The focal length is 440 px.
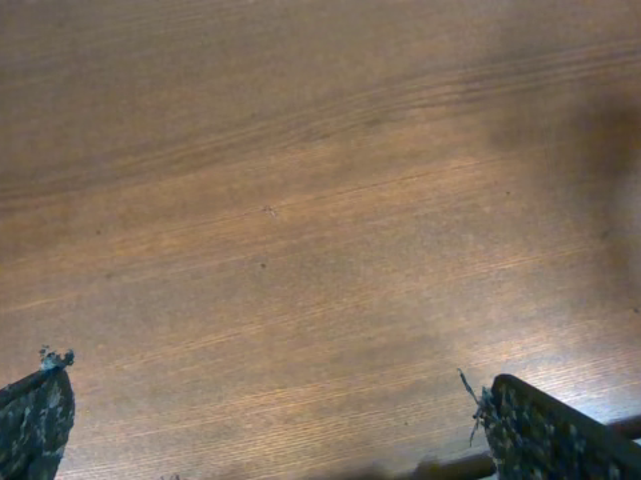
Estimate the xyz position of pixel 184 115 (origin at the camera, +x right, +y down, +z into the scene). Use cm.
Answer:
(-14.1, -12.9, 43.9)

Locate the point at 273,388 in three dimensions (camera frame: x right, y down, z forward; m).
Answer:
(-0.041, 0.127, 0.368)

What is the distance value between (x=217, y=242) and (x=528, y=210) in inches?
11.63

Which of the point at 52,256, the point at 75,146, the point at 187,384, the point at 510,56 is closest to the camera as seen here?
the point at 187,384

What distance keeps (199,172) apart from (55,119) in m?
0.170

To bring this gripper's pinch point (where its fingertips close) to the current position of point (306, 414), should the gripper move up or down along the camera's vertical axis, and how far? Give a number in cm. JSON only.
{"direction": "down", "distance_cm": 11.3}

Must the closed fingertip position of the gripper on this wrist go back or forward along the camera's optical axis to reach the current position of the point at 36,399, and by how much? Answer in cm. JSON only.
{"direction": "back", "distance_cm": 1.8}

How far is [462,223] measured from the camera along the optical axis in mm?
417

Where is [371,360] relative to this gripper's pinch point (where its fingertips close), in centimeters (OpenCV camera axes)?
(5.2, 7.0, 28.4)

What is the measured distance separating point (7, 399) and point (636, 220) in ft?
1.639

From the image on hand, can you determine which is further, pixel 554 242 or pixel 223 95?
pixel 223 95

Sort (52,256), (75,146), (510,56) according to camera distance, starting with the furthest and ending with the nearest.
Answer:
(510,56), (75,146), (52,256)

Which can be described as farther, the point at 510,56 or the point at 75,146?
the point at 510,56

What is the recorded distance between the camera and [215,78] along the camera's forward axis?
0.453 meters

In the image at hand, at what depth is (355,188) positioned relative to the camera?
42.3 cm

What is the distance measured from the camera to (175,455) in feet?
1.148

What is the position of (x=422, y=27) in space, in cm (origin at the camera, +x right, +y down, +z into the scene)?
(11.0, -23.2, 48.0)

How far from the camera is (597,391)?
14.98 inches

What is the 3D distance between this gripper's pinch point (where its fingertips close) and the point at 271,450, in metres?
0.297

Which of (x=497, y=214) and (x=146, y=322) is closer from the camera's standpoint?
(x=146, y=322)

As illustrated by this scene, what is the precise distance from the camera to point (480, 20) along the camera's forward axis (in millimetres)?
484

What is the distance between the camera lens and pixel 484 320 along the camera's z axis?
0.393 meters

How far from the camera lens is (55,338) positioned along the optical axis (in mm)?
371

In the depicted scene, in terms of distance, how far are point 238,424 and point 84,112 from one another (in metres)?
0.349

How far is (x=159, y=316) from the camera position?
38.1 cm

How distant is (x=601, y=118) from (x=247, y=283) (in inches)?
15.35

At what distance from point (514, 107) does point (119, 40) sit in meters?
0.428
